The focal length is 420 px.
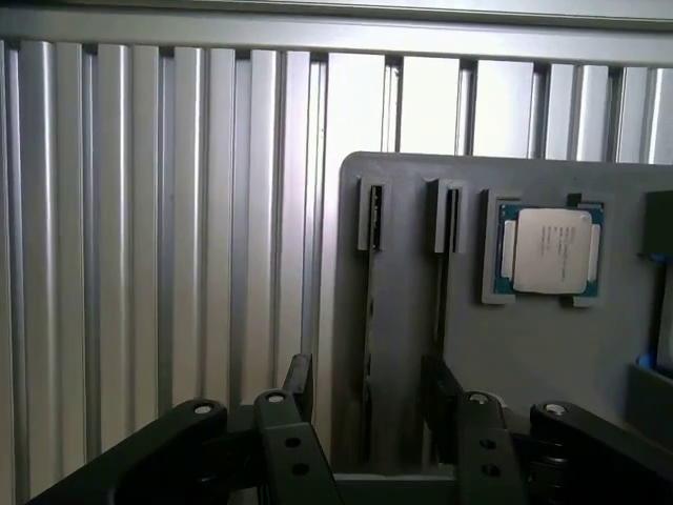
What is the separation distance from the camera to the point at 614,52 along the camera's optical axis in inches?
8.66

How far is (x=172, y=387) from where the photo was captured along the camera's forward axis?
0.229m

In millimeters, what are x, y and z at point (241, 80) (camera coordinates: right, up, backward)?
(-51, 95, -221)

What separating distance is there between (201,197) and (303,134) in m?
0.064

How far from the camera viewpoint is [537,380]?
8.80 inches

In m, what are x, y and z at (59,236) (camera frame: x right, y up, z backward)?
(-0.150, 0.012, -0.222)

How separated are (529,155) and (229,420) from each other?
20.5 cm

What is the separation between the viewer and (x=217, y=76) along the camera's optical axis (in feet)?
0.714

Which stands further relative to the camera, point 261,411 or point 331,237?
point 331,237

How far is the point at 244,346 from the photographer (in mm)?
228

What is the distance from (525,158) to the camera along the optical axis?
0.217 m

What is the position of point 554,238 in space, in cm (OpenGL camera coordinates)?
(10.9, 1.0, -20.5)

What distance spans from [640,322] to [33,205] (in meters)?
0.335

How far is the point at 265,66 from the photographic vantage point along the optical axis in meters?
0.218

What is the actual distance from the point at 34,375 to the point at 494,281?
25.5 centimetres

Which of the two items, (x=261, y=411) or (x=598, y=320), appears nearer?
(x=261, y=411)

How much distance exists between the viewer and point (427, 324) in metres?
0.221

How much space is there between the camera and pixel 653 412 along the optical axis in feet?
0.677

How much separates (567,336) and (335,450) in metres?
0.141

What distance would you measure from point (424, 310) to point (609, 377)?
0.109 metres

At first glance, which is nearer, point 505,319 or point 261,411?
point 261,411
